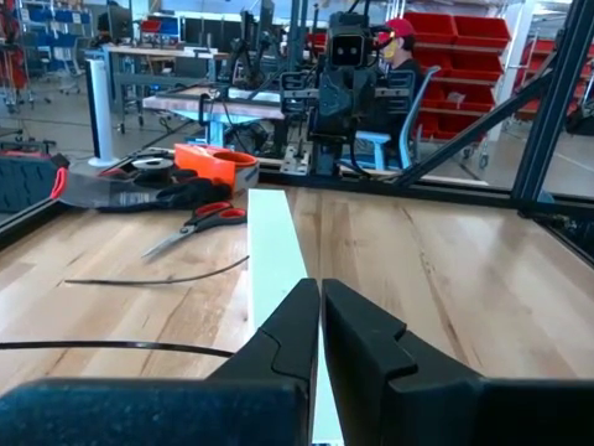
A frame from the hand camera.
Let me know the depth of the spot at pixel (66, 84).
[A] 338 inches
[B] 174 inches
B
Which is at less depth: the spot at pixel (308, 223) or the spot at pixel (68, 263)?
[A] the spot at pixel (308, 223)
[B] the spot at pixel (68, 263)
B
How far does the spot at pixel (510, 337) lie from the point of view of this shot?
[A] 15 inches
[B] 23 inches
A
